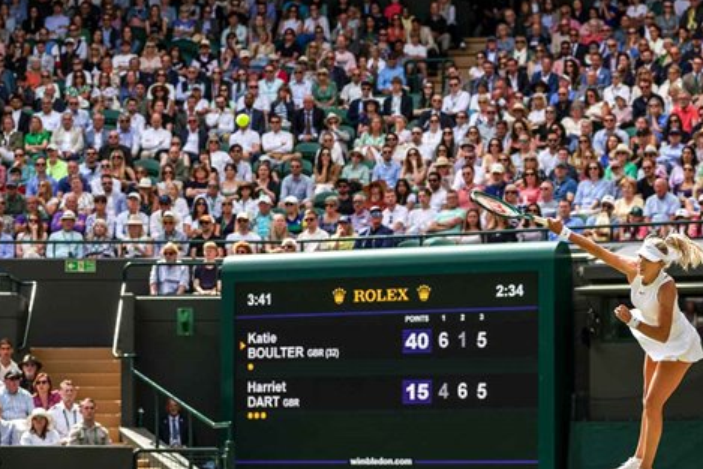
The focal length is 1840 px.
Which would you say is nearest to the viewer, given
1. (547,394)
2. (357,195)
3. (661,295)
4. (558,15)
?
(661,295)

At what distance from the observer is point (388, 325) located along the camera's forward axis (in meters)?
22.7

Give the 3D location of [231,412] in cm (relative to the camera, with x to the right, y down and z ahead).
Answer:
(-154, 229, 2373)

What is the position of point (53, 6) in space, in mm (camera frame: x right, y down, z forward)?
(-5571, -4255, 34531)

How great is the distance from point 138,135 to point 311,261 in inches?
295

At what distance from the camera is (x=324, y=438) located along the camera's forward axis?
908 inches

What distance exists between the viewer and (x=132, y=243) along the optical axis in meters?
25.9

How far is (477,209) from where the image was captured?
24653mm

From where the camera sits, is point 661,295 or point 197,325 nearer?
point 661,295

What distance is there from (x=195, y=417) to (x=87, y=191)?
518cm

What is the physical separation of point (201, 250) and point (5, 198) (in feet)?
10.7

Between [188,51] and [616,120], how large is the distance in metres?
9.45

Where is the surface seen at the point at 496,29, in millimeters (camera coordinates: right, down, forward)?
(2661, -3759, 33731)

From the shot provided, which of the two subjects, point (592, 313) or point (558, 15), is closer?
point (592, 313)

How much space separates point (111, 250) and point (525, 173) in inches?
241

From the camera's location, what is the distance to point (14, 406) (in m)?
23.1

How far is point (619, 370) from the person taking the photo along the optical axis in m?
21.9

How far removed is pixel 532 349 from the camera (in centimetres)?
2192

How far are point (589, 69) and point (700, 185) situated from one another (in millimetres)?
5553

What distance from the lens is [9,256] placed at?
86.9 ft

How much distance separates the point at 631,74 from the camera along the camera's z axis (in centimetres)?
2844

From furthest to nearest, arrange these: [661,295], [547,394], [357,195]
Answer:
[357,195]
[547,394]
[661,295]

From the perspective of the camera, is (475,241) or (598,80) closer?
(475,241)
